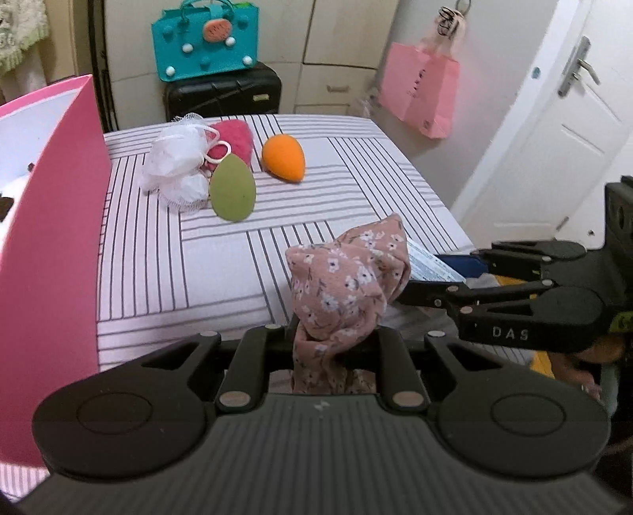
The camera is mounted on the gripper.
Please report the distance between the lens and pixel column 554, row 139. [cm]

69.4 cm

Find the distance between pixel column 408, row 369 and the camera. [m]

0.074 m

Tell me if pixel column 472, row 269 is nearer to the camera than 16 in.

yes

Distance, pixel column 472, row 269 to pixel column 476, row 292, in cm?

6.1 cm

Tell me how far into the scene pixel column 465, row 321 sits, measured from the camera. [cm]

14.0 cm

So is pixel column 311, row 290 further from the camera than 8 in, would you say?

no

